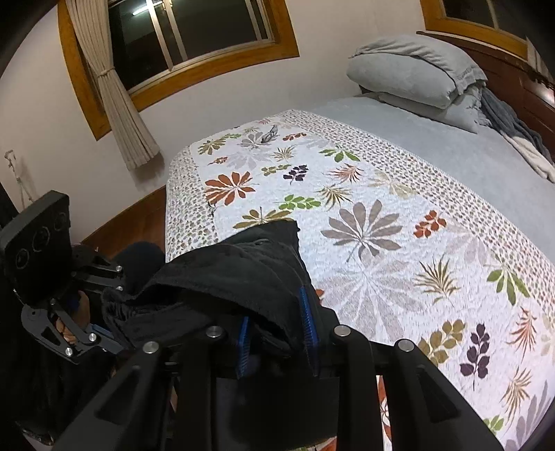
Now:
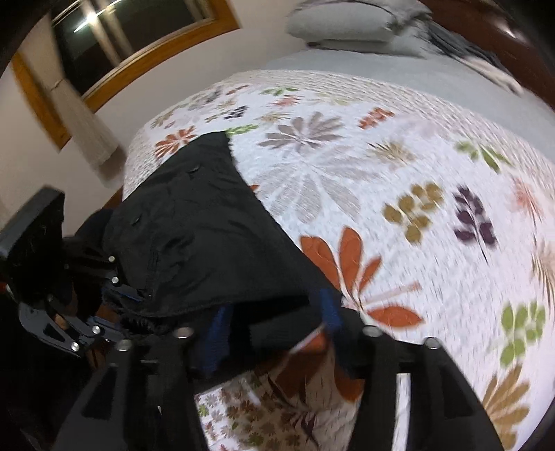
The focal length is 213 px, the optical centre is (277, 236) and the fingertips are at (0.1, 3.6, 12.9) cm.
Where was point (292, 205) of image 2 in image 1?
[352, 324]
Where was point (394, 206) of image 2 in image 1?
[427, 340]
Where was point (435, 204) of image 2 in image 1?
[455, 340]
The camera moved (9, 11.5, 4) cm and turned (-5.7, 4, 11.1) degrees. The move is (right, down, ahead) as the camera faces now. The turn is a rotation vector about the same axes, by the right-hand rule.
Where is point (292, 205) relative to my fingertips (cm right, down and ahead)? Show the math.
In image 1: (352, 324)
Lens distortion: too large to triangulate
Estimated depth ≈ 25.5 cm
Right of the camera = (x − centre x) × depth ÷ focal length = (292 − 277) × 25.5 ÷ 213 = 1.8 cm
Down from the camera = (y − centre y) × depth ÷ focal length = (205 − 236) × 25.5 ÷ 213 = -3.7 cm
Offset = (right, down, depth) − fingertips = (1.8, -3.7, 25.5) − (0.1, 3.6, 12.9) = (1.7, -7.3, 12.6) cm
If I closed now, would that point be between the fingertips? no
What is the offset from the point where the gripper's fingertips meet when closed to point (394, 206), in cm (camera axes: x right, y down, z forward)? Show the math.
In image 1: (427, 340)
Lens distortion: too large to triangulate
Estimated depth ≈ 20.8 cm
Right of the camera ≈ 13.0 cm
Down from the camera ≈ -3.3 cm
Offset = (right, down, depth) − fingertips = (13.0, -3.3, 20.8) − (0.1, 3.6, 12.9) = (12.9, -6.9, 7.9) cm
If I closed now, would that point be between the fingertips? no
